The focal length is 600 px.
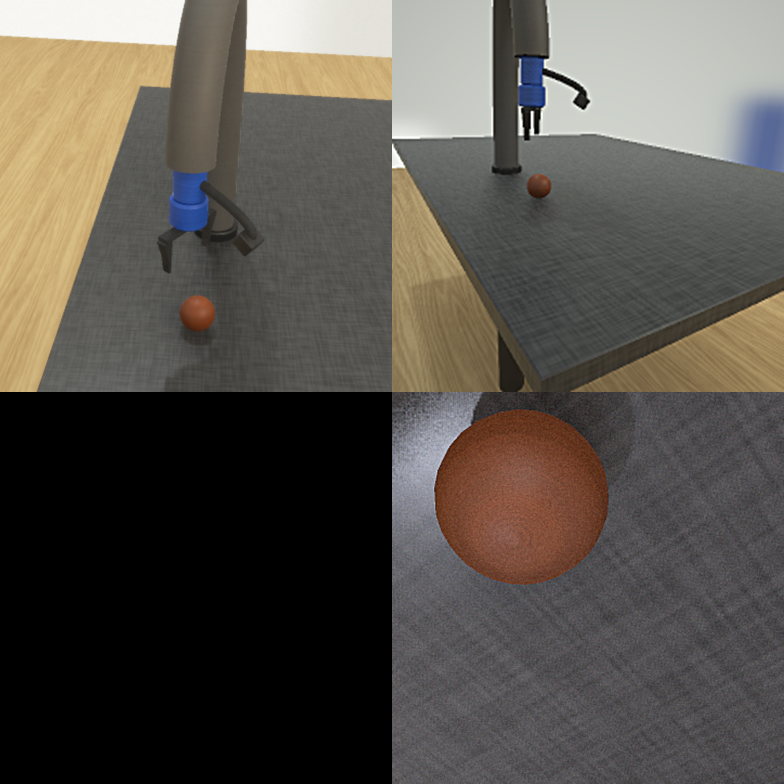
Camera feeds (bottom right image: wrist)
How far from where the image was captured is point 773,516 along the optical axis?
0.763 feet

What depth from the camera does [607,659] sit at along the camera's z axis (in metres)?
0.273

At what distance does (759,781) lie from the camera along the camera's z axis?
32.0cm

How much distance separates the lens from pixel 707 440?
21.5 cm

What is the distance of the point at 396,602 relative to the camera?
0.256 m

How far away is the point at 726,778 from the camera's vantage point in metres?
0.319

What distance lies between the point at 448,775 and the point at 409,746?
28 millimetres

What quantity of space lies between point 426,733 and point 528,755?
52 mm

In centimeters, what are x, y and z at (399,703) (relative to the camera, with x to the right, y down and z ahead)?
(-9.0, 5.5, 28.9)

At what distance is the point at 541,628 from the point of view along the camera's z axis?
26.3 cm

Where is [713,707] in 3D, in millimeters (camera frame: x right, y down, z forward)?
(60, 57, 290)

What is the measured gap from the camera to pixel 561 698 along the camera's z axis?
0.942 ft

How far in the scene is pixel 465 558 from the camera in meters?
0.187

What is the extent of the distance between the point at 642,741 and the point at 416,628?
125mm

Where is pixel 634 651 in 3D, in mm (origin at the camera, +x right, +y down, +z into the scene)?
(21, 28, 271)
